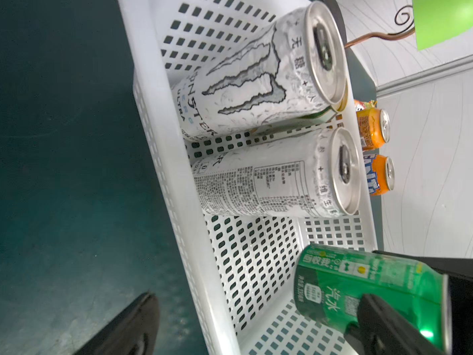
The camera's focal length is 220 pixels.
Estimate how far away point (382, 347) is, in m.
0.082
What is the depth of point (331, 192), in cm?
12.7
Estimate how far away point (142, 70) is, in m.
0.096
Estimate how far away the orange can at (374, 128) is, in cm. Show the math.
Actual span: about 6.1 cm
Edges: (371, 108), (377, 148)
Span in pixels = sqrt((377 - 371)^2 + (148 - 108)^2) = 40 px
Distance = focal length * actual span / span in pixels = 220 * 6.1 / 40 = 33.5 cm
